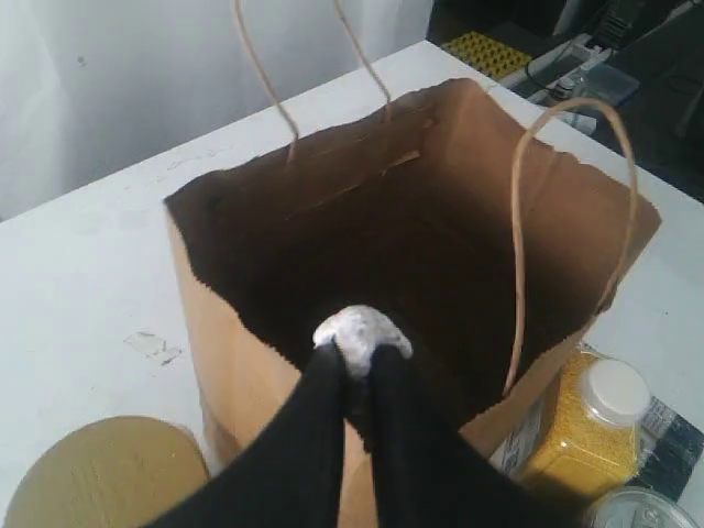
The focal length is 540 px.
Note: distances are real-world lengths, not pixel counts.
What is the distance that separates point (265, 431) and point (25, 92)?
62.8cm

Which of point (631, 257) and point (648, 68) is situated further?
point (648, 68)

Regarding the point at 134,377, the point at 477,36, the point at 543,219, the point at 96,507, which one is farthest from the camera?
the point at 477,36

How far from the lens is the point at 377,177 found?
0.359 metres

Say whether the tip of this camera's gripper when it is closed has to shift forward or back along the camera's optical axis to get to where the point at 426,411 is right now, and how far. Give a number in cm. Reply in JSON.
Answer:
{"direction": "back", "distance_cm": 3.2}

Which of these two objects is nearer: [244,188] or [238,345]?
[238,345]

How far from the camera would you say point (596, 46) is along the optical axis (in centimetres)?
242.3

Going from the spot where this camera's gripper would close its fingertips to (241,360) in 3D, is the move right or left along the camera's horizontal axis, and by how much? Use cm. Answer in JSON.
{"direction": "left", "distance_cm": 4.9}

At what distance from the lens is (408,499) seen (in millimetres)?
64

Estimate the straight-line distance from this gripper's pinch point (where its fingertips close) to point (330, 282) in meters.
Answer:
0.309

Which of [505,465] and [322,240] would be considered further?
[505,465]

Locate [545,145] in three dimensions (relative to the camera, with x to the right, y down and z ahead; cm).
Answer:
(11.1, -5.4, 31.1)

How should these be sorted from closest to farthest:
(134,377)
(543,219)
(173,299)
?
(543,219), (134,377), (173,299)

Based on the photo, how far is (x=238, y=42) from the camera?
0.730 meters

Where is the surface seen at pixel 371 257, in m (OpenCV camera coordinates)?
(0.017, 0.015, 0.445)

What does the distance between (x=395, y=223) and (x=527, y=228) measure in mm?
106

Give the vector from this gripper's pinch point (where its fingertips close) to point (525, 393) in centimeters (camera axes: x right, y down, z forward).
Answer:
(7.6, 3.6, 12.2)

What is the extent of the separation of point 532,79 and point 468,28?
16.36 inches

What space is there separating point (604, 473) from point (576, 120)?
1808 mm

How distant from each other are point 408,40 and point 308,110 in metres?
0.328

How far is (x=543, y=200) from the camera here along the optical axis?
33.6cm

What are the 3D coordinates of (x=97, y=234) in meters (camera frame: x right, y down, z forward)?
(-0.275, -0.006, 0.592)

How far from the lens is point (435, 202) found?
41.7cm

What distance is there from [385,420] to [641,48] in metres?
2.840

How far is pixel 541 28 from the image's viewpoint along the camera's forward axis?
2401mm

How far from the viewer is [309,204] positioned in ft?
1.085

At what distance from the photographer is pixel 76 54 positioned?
59.4cm
